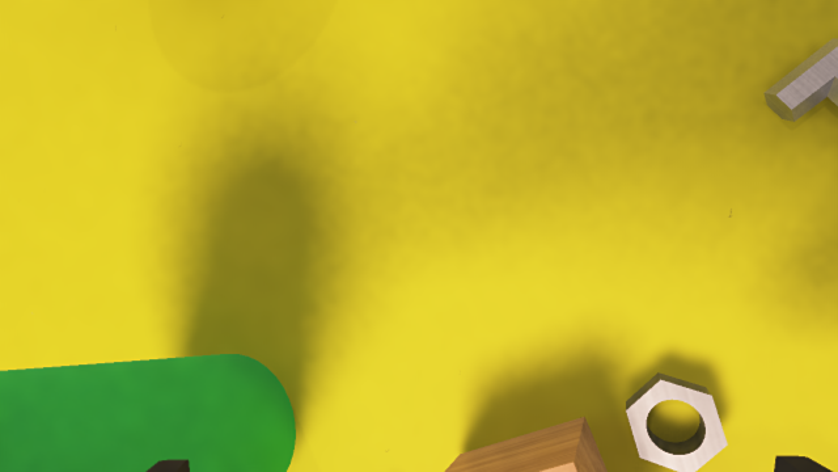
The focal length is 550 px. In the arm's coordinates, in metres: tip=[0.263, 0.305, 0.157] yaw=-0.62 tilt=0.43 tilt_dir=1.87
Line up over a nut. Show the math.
Nut: pixel (676, 451)
Going straight down, the gripper lands at: (534, 393)
Gap right in the picture: about 0.035 m
Gap up in the picture: about -0.009 m
Picture right, in the arm's axes = (cos(yaw), sin(yaw)) = (cos(-0.62), sin(-0.62)) = (0.814, -0.581)
Picture up, in the arm's axes = (-sin(yaw), cos(yaw)) = (0.581, 0.814)
Move = gap right * picture right + gap up * picture up = 0.035 * (0.814, -0.581) + (-0.009) * (0.581, 0.814) = (0.023, -0.028) m
New position = tip + move = (0.263, 0.305) + (0.023, -0.028) = (0.286, 0.277) m
Length of the move = sqrt(0.023^2 + (-0.028)^2) = 0.036 m
Lined up before moving (within 0.02 m)? 0.036 >= 0.02, so no
